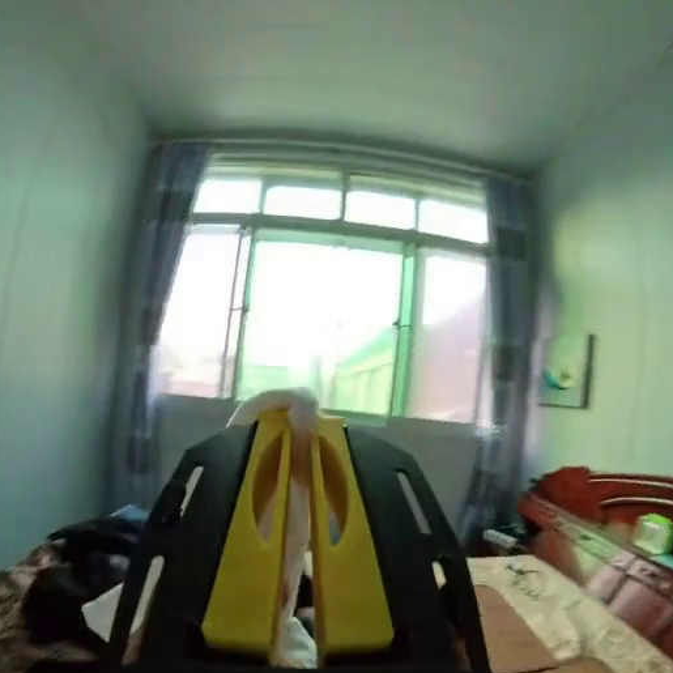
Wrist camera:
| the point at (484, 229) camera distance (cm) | 298 |
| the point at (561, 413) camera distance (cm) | 230 |
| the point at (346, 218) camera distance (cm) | 298 |
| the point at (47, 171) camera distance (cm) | 151 |
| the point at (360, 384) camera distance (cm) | 279 |
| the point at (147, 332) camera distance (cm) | 259 |
